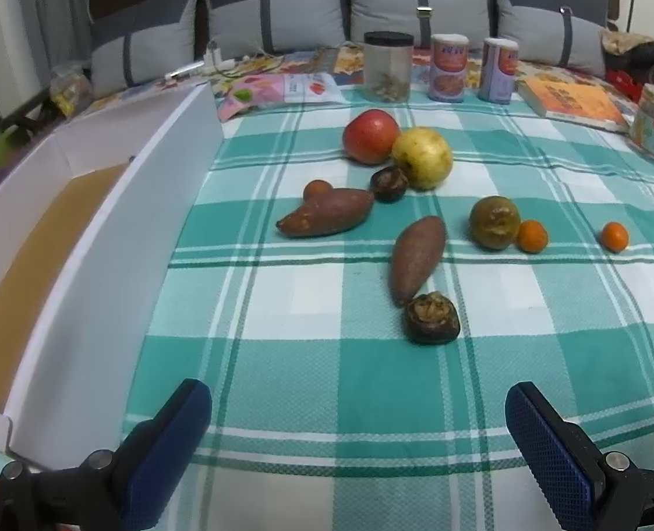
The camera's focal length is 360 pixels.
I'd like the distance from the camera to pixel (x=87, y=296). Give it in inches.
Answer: 8.0in
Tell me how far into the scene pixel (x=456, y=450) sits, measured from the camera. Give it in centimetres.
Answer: 19.0cm
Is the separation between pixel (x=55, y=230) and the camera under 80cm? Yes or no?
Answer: yes
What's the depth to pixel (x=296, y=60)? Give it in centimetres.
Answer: 110.2cm
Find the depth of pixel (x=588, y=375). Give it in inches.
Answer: 8.2in
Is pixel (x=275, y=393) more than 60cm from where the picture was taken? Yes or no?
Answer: no
